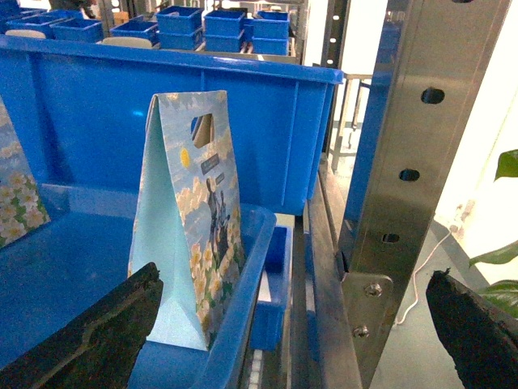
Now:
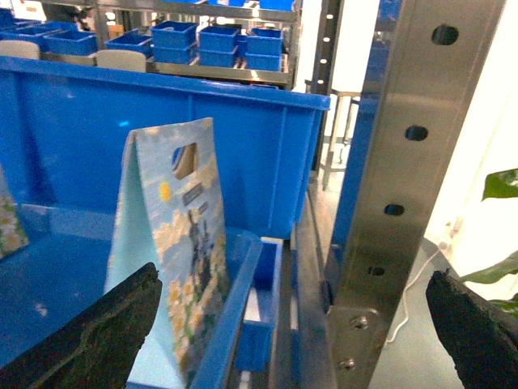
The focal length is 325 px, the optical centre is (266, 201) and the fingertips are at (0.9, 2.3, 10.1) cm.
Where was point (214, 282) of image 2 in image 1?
[231, 252]
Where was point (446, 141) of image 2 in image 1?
[461, 106]
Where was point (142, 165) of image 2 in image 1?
[164, 129]
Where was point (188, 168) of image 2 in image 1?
[205, 138]
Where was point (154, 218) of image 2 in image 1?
[175, 182]
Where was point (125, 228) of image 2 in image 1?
[148, 192]
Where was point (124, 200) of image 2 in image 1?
[147, 164]
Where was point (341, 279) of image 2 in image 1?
[356, 247]
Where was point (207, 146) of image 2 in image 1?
[222, 118]
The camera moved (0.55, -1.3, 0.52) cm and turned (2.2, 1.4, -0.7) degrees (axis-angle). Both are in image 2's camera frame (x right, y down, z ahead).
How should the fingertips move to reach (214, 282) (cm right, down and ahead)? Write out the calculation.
Match in image 1: (231, 252)
Lens distortion: small
Without the rotation = (231, 252) rotated by (-2.2, -1.4, 0.7) degrees = (222, 265)
Disparity in y = 265 - 282 = -17 px
Pixels from centre = 265 - 201 = 64 px
Depth = (focal length * move down - pixels from centre * move ahead) / disparity = (325 * (-1.3) - 64 * 0.52) / (-17) = (-422.5 - 33.28) / (-17) = -455.78 / (-17) = 26.8 cm
Right of the camera = (x - centre x) * depth / focal length = (214 - 266) * 26.8 / 325 = -4.3 cm
Down from the camera = (y - centre y) * depth / focal length = (282 - 201) * 26.8 / 325 = 6.7 cm
Offset = (right, down, depth) - fingertips = (-4.3, 6.7, 26.8) - (0.9, 2.3, 10.1) = (-5.2, 4.4, 16.7) cm
Between the fingers? no
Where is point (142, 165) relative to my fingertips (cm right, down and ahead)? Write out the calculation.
Match in image 1: (164, 129)
Lens distortion: small
Without the rotation = (164, 129) rotated by (-2.2, -1.4, 0.7) degrees = (157, 140)
Disparity in y = 140 - 165 = -25 px
Pixels from centre = 140 - 201 = -61 px
Depth = (focal length * move down - pixels from centre * move ahead) / disparity = (325 * (-1.3) - (-61) * 0.52) / (-25) = (-422.5 - (-31.72)) / (-25) = -390.78 / (-25) = 15.6 cm
Right of the camera = (x - centre x) * depth / focal length = (142 - 266) * 15.6 / 325 = -6.0 cm
Down from the camera = (y - centre y) * depth / focal length = (165 - 201) * 15.6 / 325 = -1.7 cm
Offset = (right, down, depth) - fingertips = (-6.0, -1.7, 15.6) - (0.9, 2.3, 10.1) = (-6.9, -4.0, 5.5) cm
Between the fingers? no
